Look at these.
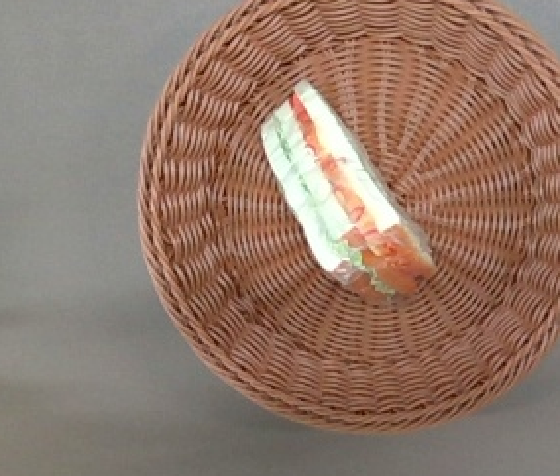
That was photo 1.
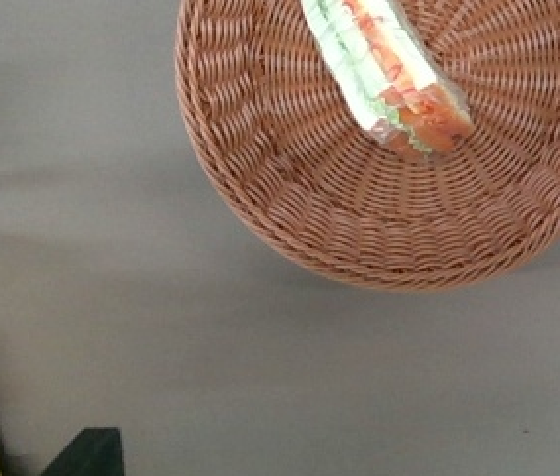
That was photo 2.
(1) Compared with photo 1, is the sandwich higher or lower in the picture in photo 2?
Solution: higher
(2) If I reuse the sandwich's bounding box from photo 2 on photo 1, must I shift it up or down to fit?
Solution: down
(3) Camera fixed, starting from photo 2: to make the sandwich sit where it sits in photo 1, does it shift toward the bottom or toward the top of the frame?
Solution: toward the bottom
